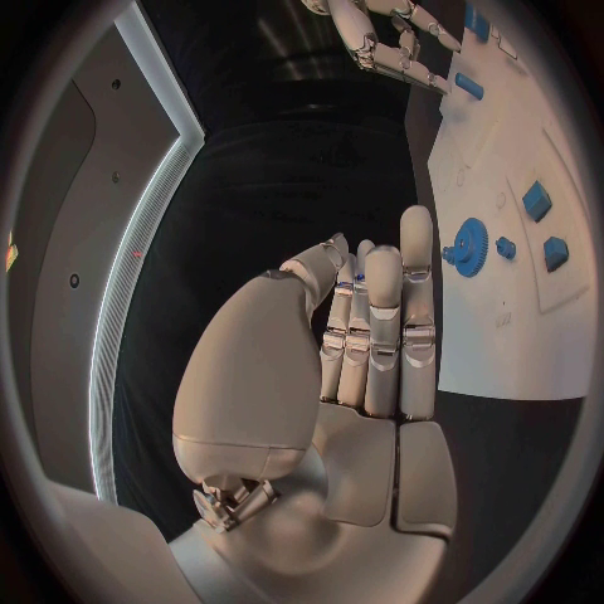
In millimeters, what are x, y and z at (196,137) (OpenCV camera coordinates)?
(-970, -1194, 1087)

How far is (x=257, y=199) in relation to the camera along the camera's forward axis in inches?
30.14

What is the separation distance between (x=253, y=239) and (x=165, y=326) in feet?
2.090

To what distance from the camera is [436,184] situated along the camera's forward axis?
0.241m

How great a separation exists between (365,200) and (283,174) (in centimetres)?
41.7

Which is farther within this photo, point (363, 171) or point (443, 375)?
point (363, 171)

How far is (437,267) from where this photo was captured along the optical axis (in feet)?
0.804

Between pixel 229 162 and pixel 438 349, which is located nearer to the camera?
pixel 438 349

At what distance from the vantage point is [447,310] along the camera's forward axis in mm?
207

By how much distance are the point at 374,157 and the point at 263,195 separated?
560mm

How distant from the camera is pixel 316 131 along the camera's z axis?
0.783m

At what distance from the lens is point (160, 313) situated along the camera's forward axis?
78.3 centimetres

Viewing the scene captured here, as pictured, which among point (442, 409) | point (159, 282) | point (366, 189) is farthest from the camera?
point (159, 282)

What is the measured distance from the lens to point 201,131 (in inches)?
43.14

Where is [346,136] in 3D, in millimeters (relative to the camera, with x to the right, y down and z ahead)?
(227, -707, 730)

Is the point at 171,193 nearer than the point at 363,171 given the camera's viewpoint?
No

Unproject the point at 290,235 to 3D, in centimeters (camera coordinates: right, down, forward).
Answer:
(-5.8, -22.0, 68.3)

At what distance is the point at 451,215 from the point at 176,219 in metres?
1.371

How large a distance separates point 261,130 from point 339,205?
0.788 m

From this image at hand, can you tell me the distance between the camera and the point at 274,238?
697 mm

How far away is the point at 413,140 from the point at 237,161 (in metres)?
0.973

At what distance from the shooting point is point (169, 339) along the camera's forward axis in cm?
73.9

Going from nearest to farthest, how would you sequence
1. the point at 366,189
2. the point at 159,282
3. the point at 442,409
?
the point at 442,409 → the point at 366,189 → the point at 159,282
